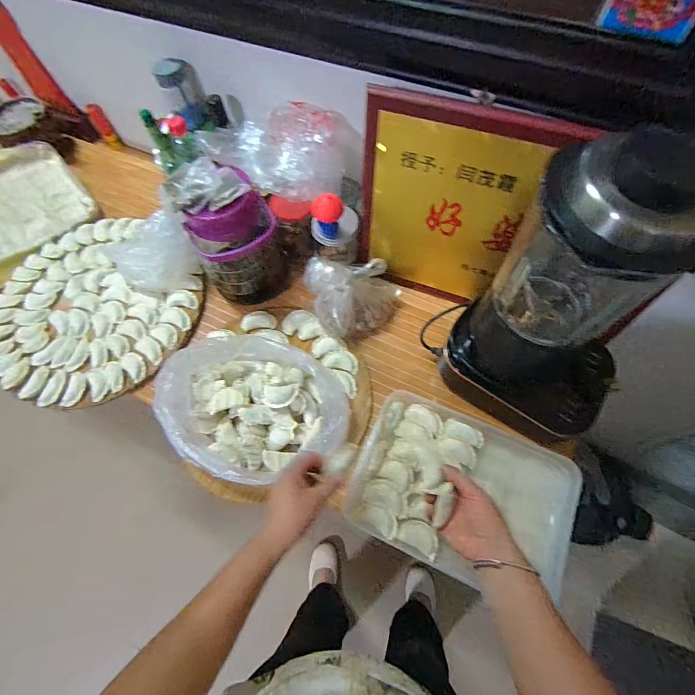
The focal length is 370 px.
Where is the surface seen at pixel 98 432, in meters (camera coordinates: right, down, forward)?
(-1.123, 0.383, 1.653)

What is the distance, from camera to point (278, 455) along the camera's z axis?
1.969 ft

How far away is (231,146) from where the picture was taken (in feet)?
1.911

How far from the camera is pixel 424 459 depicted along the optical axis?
0.487 meters

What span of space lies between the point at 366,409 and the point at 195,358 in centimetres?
30.3

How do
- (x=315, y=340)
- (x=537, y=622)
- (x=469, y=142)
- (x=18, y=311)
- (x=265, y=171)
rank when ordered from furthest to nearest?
(x=18, y=311), (x=315, y=340), (x=265, y=171), (x=469, y=142), (x=537, y=622)

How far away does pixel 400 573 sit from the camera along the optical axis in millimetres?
1135

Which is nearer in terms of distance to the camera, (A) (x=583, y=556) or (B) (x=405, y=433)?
(B) (x=405, y=433)

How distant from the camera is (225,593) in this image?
371 mm

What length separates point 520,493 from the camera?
1.866ft

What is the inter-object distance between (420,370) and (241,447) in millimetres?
344

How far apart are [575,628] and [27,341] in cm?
156.5

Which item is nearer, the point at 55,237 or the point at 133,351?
the point at 133,351

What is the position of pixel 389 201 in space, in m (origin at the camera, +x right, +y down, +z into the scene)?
(0.080, -0.275, 0.688)

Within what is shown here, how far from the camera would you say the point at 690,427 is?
3.157 feet

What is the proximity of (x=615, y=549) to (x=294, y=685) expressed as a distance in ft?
3.695

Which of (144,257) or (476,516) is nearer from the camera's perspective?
(476,516)

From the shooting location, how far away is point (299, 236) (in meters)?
0.772

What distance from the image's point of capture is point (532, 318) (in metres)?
0.496

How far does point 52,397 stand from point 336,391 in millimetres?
550

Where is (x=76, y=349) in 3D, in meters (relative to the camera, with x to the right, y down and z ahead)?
(-0.541, 0.003, 0.729)

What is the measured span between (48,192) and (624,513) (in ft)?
5.746

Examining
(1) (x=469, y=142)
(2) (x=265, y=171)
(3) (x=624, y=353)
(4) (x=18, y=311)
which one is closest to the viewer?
(1) (x=469, y=142)
